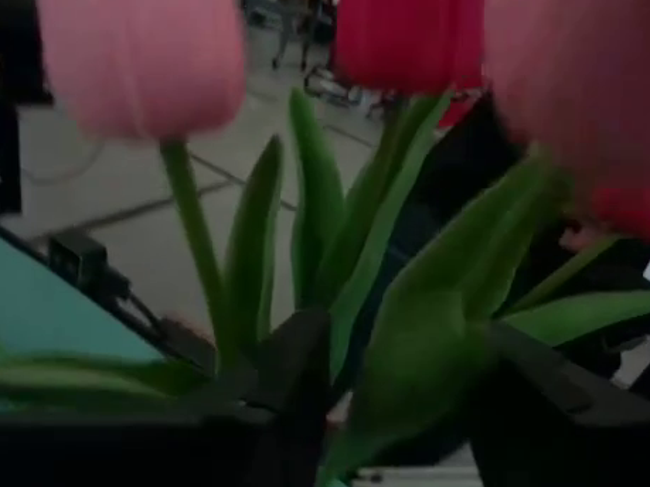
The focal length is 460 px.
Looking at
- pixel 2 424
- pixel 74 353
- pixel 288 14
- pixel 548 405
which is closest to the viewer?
pixel 2 424

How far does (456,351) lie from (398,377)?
0.012m

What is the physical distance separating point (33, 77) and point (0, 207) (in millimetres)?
222

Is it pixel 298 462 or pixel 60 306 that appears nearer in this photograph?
pixel 298 462

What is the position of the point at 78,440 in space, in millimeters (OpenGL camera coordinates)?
(-19, -15, -35)

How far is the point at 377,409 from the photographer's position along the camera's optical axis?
9.1 cm

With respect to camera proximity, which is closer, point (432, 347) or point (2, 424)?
point (2, 424)

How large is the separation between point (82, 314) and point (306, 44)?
5385 mm

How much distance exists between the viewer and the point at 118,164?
243.9 centimetres

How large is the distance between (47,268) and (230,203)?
1.989 metres

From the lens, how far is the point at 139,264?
180.8 cm

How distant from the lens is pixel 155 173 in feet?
8.074

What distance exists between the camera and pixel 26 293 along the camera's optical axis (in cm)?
42.5

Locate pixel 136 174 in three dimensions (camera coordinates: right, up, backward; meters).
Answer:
(-0.956, 0.350, -2.389)

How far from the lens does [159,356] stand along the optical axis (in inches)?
16.03

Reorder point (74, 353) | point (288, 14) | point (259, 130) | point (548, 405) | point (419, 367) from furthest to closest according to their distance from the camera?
point (288, 14) → point (259, 130) → point (74, 353) → point (419, 367) → point (548, 405)

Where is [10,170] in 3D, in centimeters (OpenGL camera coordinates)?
(-51.7, 12.0, -78.0)

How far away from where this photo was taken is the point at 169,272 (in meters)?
1.816

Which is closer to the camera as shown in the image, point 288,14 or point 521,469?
point 521,469

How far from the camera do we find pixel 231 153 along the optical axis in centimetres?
294.5

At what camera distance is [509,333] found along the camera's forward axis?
0.083 meters

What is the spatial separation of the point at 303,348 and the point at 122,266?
1851mm

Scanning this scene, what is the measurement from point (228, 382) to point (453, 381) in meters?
0.044
